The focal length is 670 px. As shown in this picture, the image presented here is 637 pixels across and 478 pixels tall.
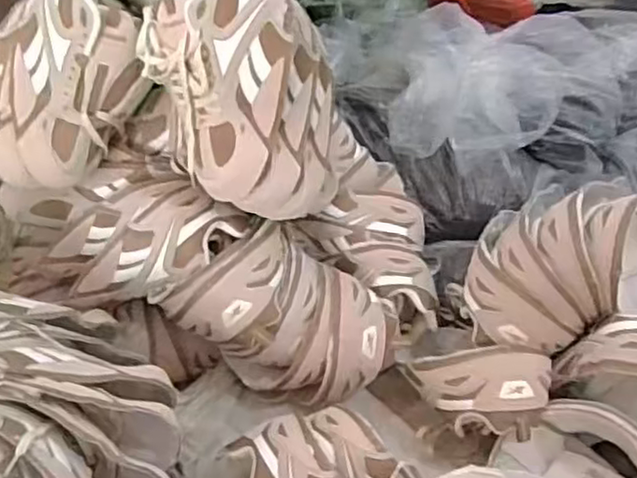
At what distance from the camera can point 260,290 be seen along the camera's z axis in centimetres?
76.9

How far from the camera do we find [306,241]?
90.1 centimetres

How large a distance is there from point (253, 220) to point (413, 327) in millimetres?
269

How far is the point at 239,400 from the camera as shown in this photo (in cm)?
88.4

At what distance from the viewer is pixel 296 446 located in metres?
0.682

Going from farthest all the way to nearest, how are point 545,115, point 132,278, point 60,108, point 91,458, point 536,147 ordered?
point 536,147
point 545,115
point 132,278
point 60,108
point 91,458

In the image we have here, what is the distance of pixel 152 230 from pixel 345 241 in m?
0.270

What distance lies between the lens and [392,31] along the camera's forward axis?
4.133ft

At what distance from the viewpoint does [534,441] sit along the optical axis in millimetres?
780

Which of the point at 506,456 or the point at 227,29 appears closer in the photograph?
the point at 227,29

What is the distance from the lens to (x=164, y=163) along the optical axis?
2.660 feet

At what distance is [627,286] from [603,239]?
6.53 inches

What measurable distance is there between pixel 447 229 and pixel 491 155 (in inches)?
5.64

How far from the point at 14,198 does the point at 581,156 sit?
83.8 cm

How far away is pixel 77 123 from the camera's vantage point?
697 mm

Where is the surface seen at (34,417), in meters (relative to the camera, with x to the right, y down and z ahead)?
(-0.252, 0.159, 0.591)

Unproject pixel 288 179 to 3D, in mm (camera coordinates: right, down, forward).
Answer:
(-33, -65, 728)

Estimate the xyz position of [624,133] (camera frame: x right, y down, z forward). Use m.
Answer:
(0.521, -0.181, 1.156)

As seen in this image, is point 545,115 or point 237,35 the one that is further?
point 545,115

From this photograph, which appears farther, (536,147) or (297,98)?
(536,147)

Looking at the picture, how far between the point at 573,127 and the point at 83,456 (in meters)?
0.867

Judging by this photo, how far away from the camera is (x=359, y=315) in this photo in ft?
2.655

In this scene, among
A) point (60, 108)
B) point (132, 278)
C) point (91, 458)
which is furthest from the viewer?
point (132, 278)
